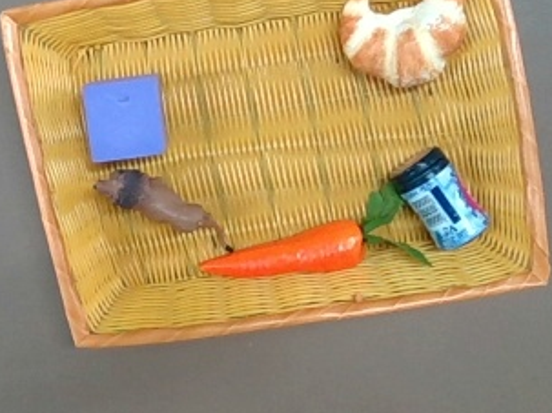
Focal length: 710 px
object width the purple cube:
0.063m.
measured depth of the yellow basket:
0.623m.
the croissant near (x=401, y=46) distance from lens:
0.559m.
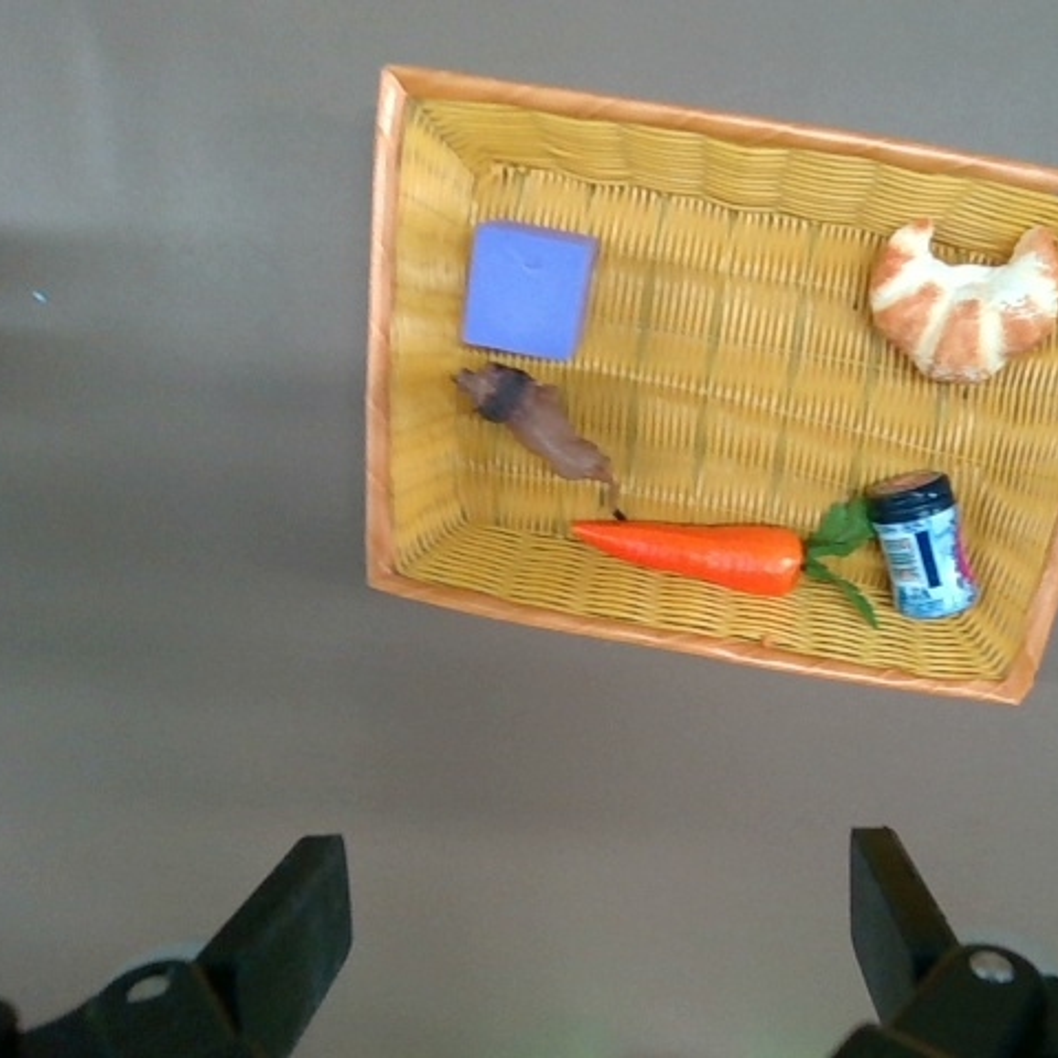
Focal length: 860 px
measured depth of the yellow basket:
0.519m.
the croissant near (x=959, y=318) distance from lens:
0.449m.
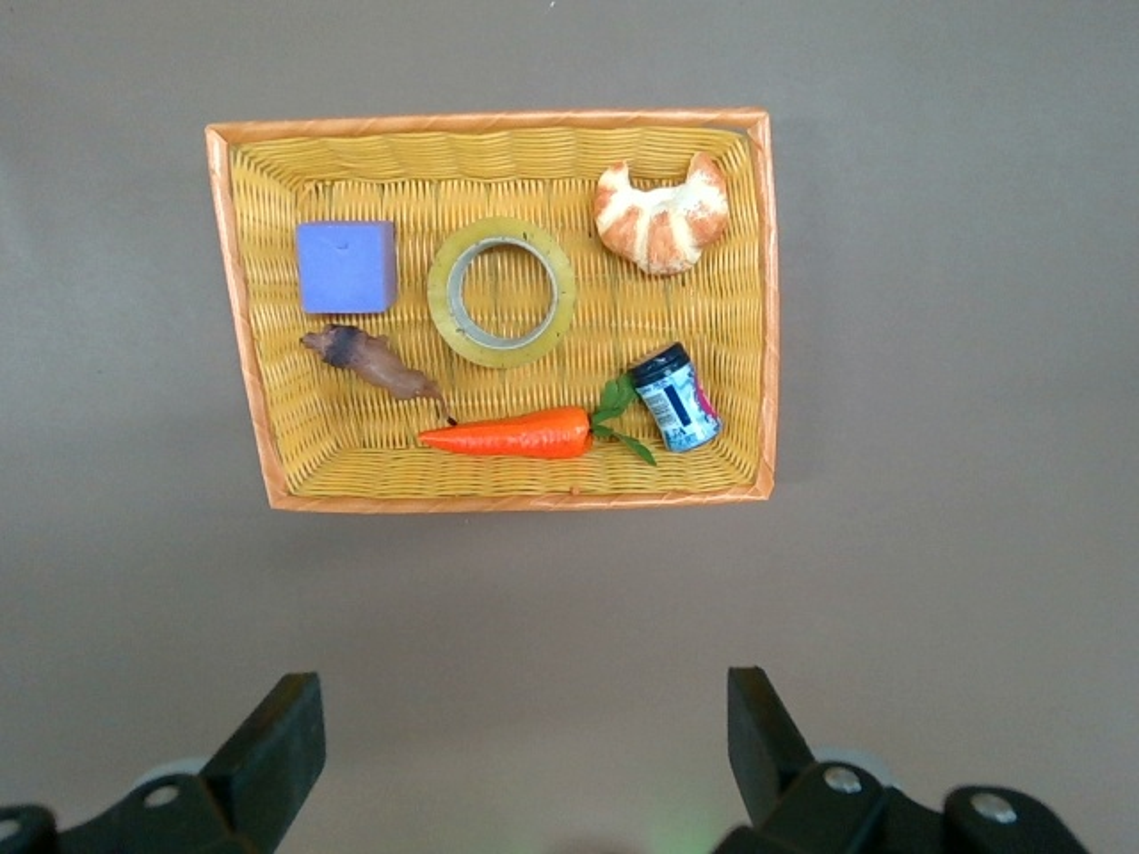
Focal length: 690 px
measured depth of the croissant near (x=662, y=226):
0.499m.
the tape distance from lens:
0.526m.
